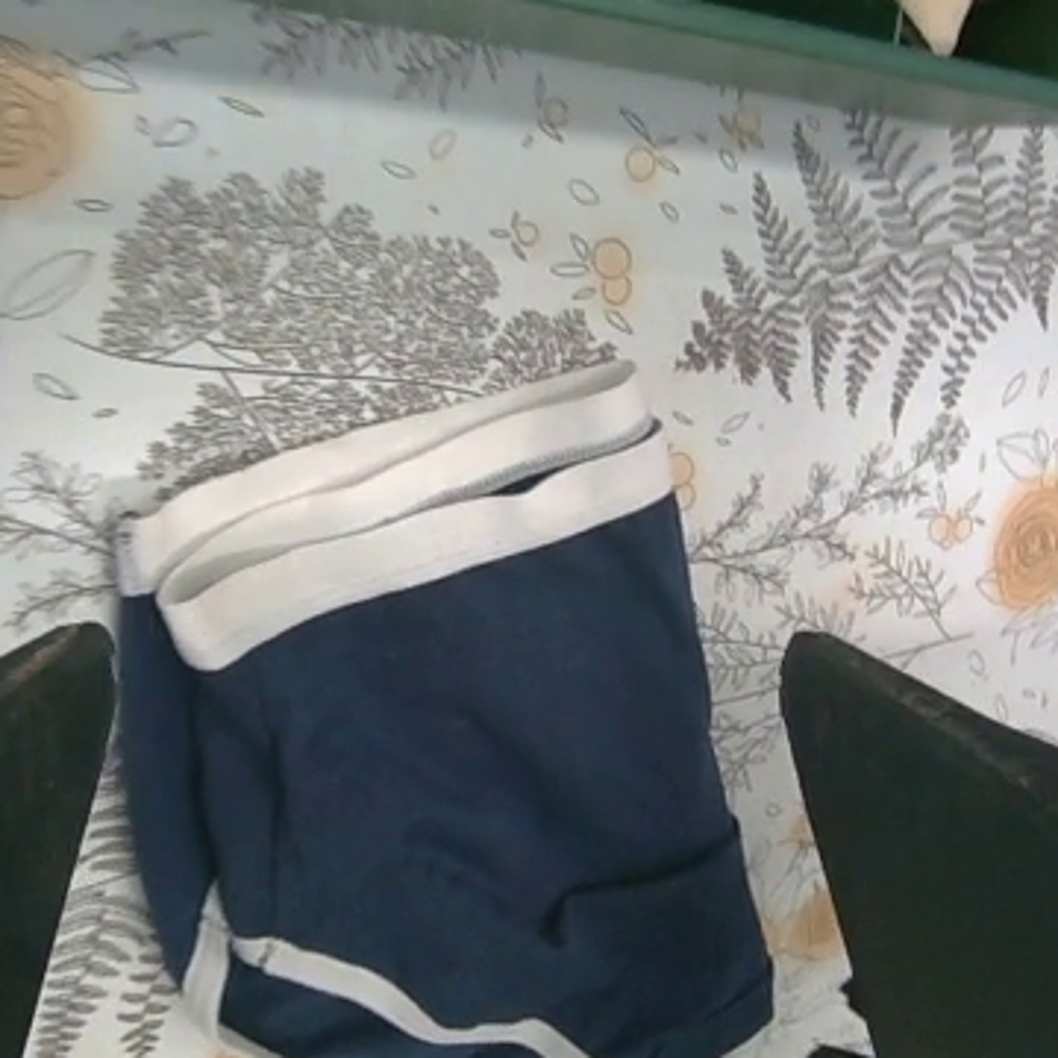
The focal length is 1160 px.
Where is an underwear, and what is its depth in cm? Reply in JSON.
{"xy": [442, 868], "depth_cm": 28.0}
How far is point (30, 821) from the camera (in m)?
0.123
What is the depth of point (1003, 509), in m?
0.368
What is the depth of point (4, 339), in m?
0.227
